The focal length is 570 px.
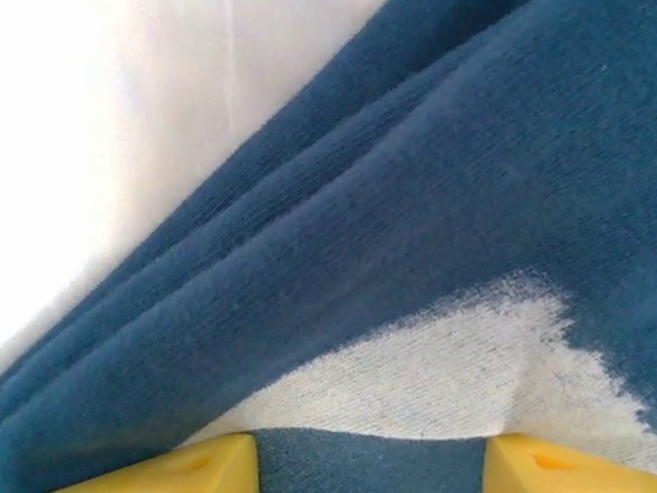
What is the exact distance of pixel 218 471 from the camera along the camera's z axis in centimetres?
7.7

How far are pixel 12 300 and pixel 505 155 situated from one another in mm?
73

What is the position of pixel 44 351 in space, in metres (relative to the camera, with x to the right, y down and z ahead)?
(-0.041, 0.015, 0.084)

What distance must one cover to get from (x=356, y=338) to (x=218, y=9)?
0.048m

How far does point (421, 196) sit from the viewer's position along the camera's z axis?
7.4cm

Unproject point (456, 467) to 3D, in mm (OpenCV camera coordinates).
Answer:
(21, 36, 92)

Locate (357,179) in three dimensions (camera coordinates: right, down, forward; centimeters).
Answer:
(0.4, -0.9, 7.3)

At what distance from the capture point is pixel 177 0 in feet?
0.234

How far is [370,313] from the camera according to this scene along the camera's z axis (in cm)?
8.0

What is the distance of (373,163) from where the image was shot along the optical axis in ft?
0.240

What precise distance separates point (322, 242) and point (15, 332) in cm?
5.0

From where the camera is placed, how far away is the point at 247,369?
8.1 cm

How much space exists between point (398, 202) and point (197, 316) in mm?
30

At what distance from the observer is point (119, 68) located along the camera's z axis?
0.243 feet

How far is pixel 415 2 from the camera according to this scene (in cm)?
7.4

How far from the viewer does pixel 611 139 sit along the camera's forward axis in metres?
0.071
